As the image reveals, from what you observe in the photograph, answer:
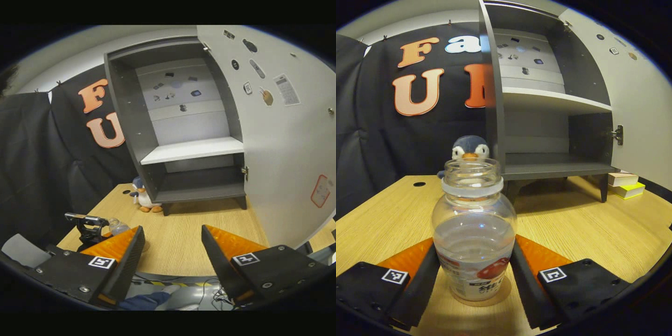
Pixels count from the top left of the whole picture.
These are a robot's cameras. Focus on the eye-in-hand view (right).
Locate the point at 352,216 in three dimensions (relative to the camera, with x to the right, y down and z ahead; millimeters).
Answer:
(-441, 171, 247)

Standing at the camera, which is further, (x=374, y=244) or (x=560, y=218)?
(x=560, y=218)

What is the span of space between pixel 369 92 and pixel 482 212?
40.95 inches

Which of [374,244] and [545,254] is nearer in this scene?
[545,254]

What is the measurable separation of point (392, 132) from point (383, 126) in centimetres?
8.7

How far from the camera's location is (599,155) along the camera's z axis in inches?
17.10

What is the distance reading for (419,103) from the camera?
617mm

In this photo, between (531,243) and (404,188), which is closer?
(531,243)

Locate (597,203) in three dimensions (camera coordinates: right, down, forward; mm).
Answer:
(322, 131, 417)

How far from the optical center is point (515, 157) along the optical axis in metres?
0.486

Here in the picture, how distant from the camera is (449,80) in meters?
0.611

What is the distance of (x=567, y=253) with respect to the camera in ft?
0.757

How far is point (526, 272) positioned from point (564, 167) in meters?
0.337

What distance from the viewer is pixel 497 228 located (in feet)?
0.311

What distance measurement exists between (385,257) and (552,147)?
0.674 metres

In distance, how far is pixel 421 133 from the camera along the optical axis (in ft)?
2.160

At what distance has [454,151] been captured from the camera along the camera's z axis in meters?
0.356
